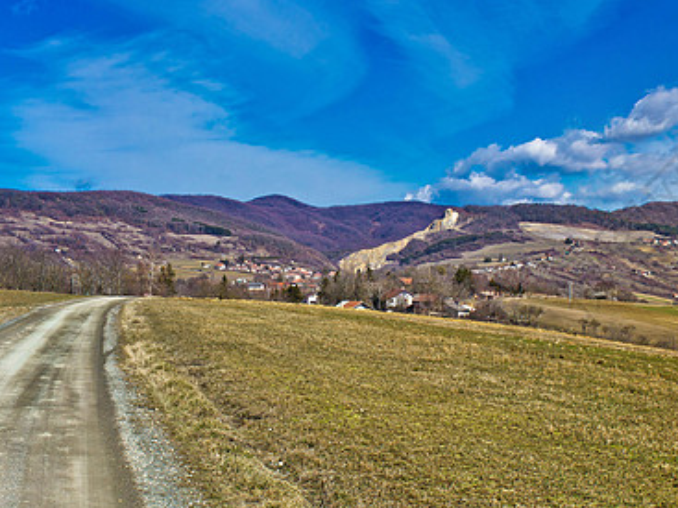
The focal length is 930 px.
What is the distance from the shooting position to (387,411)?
2054 centimetres

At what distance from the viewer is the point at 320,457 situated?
617 inches

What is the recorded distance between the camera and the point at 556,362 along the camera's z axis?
108ft

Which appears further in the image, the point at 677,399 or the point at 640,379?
the point at 640,379

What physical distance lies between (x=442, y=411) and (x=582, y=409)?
3.44 meters

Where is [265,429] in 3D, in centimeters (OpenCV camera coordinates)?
(-118, 329, 1849)

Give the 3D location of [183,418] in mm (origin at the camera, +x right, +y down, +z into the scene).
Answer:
(-2781, 3253, 19963)

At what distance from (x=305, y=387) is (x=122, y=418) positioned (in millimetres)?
5101

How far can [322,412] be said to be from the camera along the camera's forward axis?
20.1 meters

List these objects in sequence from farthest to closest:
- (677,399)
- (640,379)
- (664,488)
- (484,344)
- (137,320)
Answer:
1. (137,320)
2. (484,344)
3. (640,379)
4. (677,399)
5. (664,488)

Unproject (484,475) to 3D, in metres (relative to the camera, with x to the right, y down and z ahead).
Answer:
(2.22, 3.35, 13.99)

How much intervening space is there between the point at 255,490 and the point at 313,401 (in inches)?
315

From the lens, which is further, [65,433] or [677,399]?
[677,399]

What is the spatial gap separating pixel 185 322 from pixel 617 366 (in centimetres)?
2406

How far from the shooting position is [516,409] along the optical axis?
69.2 ft

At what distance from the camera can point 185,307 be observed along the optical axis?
67.4 m

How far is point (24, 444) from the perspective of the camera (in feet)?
57.6

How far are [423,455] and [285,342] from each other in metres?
22.3

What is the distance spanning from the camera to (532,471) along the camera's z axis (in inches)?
560

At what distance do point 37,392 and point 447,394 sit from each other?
31.0 feet

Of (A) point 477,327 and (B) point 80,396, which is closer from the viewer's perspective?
(B) point 80,396

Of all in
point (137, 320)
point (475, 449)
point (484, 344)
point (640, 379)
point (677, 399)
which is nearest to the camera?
point (475, 449)

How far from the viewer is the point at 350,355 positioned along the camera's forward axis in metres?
33.4
